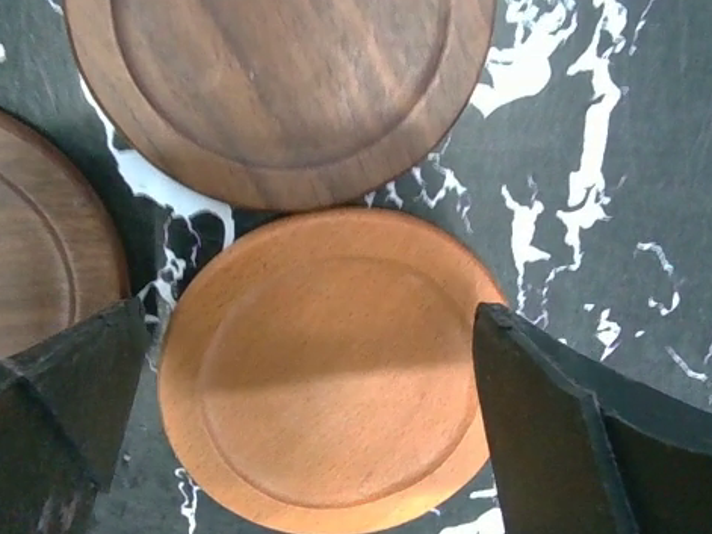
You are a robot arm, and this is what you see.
the surface at [472, 126] distance to camera (inches)	6.0
the surface at [392, 192] observed depth (inches)	6.2
lens-to-surface at [315, 283] distance (inches)	6.1
the surface at [41, 26] / the surface at [222, 478] distance (inches)	4.5
farther from lens, the surface at [523, 322] or the surface at [222, 478]	surface at [222, 478]
the surface at [575, 254] depth from viewpoint (inches)	6.6
depth of the surface at [41, 26] (inches)	5.2
real distance the surface at [392, 192] to the surface at [472, 126] (inches)	1.0
